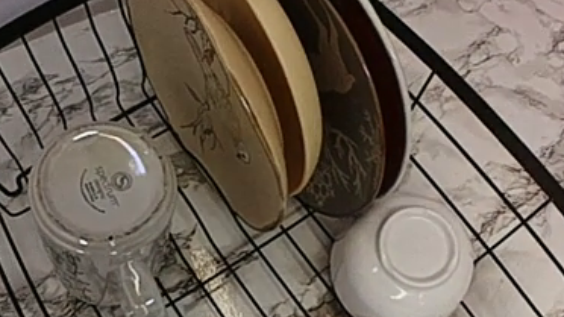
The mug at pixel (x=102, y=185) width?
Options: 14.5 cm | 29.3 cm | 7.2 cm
7.2 cm
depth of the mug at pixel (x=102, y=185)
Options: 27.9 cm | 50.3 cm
27.9 cm
